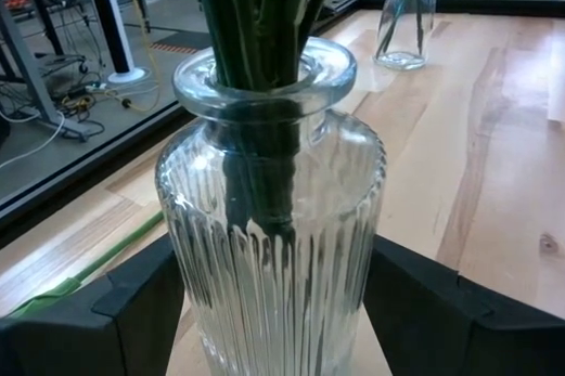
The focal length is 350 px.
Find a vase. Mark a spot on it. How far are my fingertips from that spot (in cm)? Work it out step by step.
Where the fingertips would meet: pixel (271, 245), depth ≈ 11.0 cm
Vase: pixel (406, 24), depth ≈ 38.5 cm
Forward = object depth − fingertip depth = 38.5 − 11.0 = 27.5 cm
Right of the fingertips ≈ 17.4 cm
Down from the fingertips ≈ -19.5 cm
Distance = √(forward² + right² + down²) = √(27.5² + 17.4² + (-19.5)²) = 37.9 cm
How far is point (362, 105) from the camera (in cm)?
33.0
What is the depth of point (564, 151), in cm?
24.8
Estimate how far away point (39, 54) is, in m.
3.166
